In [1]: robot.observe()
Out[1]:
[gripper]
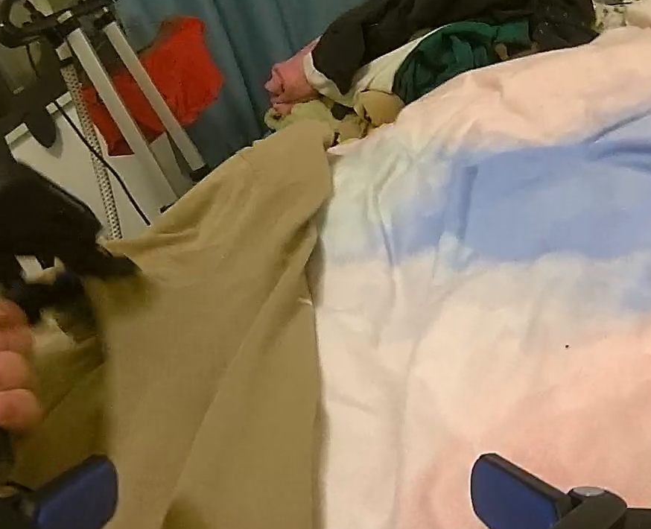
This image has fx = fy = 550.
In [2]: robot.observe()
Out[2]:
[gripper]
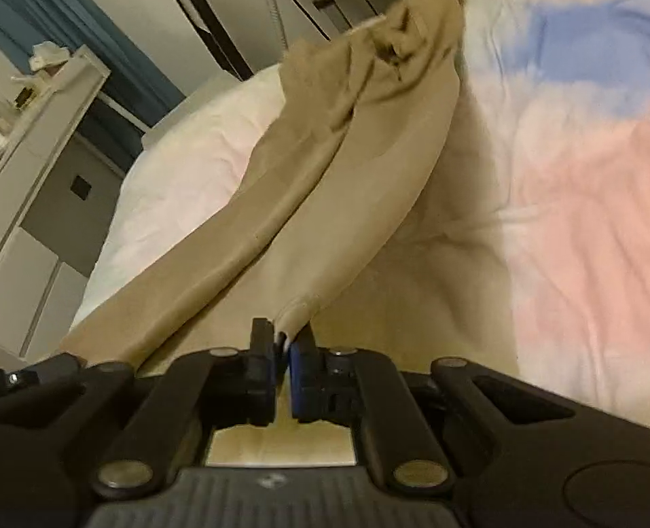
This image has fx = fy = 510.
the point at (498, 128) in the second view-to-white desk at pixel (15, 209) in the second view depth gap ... 864mm
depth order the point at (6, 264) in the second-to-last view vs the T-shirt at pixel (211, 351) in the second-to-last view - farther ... the T-shirt at pixel (211, 351) in the second-to-last view
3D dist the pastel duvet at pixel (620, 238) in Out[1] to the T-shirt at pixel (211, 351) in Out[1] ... 212mm
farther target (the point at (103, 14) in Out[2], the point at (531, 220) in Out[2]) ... the point at (103, 14) in Out[2]
